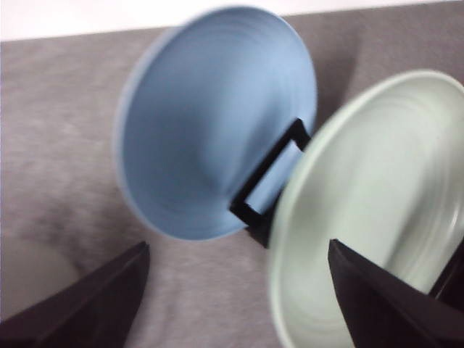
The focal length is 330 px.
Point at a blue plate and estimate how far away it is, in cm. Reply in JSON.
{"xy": [213, 94], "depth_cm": 27.8}
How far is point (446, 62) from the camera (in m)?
0.357
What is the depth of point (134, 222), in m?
0.408
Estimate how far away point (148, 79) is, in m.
0.229
